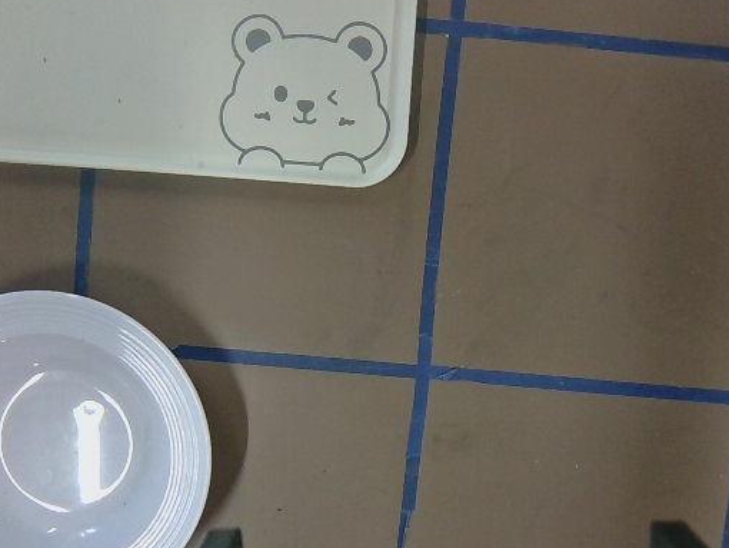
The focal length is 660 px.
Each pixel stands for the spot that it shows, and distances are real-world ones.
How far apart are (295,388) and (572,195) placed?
0.240m

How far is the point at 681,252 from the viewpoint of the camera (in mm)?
464

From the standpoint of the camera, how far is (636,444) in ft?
1.548

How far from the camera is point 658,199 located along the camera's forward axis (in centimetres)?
46.3

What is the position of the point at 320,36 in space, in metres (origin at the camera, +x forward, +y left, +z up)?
(0.462, 0.029, 0.162)

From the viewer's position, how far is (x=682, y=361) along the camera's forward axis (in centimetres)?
46.8

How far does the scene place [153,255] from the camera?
0.475m

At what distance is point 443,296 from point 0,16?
35.8 cm

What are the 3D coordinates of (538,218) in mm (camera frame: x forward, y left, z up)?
(466, -122, 39)

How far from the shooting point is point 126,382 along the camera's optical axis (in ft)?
1.515

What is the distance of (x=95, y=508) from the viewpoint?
1.574ft

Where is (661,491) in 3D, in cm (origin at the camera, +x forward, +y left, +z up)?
(47.3, -21.8, -15.9)

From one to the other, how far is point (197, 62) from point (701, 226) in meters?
0.369

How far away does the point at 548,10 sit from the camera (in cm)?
45.9

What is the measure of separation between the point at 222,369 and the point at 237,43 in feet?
0.742

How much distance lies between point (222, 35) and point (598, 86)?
0.855ft

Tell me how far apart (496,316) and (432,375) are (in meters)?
0.062

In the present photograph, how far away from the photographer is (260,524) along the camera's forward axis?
0.483m
